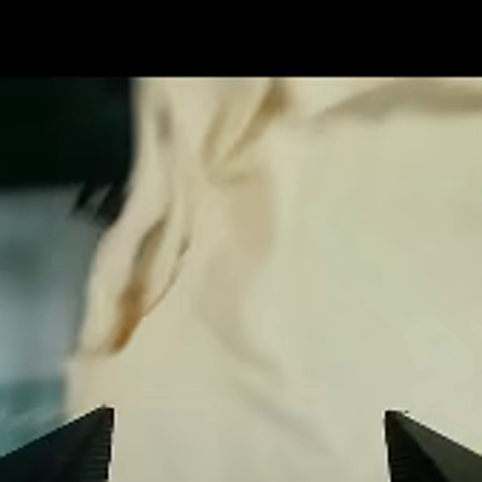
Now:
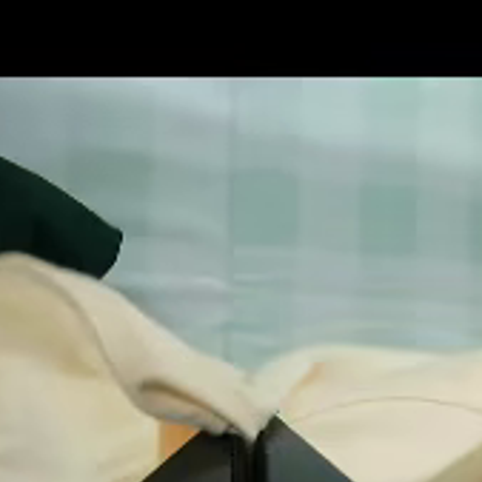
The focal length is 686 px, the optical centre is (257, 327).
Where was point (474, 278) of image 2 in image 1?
out of view
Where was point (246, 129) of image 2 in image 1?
out of view
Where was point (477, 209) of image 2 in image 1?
out of view
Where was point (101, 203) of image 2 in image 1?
out of view
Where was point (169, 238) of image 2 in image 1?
out of view
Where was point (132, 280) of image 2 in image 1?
out of view
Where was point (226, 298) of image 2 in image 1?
out of view
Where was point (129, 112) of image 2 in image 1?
out of view
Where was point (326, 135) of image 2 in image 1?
out of view
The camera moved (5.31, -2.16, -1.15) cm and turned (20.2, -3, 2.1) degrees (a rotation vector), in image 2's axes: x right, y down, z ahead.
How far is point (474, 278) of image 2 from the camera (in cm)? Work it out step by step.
In image 1: out of view, so can't triangulate
Depth by eye ≈ 40.2 cm
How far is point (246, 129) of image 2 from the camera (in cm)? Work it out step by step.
In image 1: out of view, so can't triangulate
Depth by eye ≈ 33.5 cm
